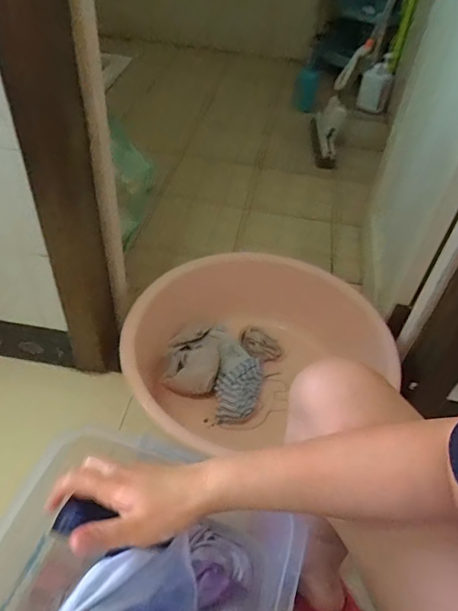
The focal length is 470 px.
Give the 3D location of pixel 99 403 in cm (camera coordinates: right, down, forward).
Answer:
(-28.6, 21.6, 103.0)

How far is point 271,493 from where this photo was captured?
0.385 m

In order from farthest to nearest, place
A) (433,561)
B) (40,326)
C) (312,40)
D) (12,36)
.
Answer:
(312,40) → (40,326) → (12,36) → (433,561)

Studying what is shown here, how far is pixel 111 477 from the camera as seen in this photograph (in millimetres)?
398

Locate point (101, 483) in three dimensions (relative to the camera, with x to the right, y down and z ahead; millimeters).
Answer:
(-107, 150, 391)

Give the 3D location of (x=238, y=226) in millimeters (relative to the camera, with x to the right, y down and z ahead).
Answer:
(30, -252, 1529)

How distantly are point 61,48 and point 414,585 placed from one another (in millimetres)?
784

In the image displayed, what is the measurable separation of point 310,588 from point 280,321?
1.990ft

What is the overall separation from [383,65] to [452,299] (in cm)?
186.2

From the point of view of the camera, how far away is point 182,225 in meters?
1.469

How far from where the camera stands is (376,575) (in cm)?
45.1

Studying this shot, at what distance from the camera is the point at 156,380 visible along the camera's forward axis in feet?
3.283

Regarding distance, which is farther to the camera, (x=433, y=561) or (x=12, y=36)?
(x=12, y=36)

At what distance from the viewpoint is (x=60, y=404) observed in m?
1.039

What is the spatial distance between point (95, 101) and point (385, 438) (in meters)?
0.669

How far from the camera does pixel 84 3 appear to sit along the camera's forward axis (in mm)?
650

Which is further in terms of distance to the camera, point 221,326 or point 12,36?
point 221,326

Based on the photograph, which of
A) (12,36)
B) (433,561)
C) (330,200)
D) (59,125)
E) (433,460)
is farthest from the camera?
(330,200)

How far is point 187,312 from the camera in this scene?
1.158 metres

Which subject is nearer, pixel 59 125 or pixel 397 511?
pixel 397 511

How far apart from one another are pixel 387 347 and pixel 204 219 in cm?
71.1

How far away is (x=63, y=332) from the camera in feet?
3.156

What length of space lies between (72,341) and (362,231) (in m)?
0.856
